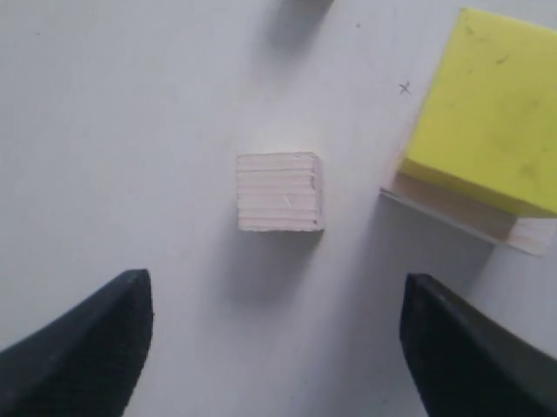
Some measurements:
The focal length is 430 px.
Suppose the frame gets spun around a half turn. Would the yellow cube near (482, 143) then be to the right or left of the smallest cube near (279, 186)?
left
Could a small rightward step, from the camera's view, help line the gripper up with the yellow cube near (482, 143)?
yes
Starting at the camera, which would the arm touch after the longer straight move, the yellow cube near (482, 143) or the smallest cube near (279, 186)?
the smallest cube
